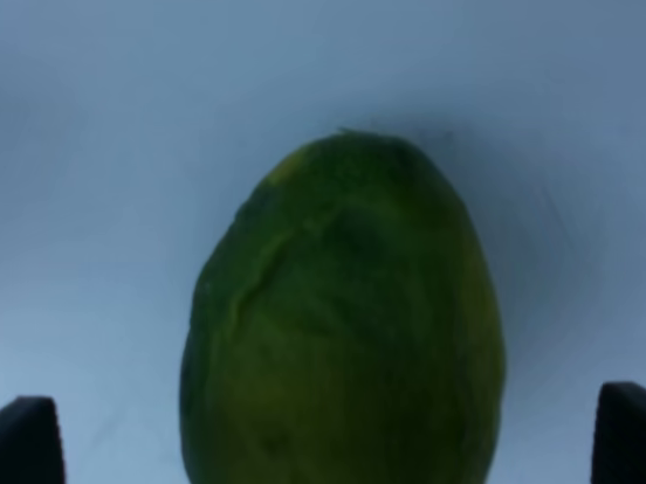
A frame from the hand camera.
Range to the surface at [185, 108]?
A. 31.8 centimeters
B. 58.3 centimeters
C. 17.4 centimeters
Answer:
C. 17.4 centimeters
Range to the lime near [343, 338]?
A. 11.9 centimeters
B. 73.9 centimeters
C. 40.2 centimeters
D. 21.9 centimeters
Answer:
A. 11.9 centimeters
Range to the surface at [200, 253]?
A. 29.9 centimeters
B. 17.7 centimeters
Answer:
B. 17.7 centimeters
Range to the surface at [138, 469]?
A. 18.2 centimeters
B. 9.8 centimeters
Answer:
A. 18.2 centimeters
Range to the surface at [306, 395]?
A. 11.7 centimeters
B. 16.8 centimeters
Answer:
A. 11.7 centimeters
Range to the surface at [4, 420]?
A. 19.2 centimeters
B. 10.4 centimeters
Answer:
B. 10.4 centimeters
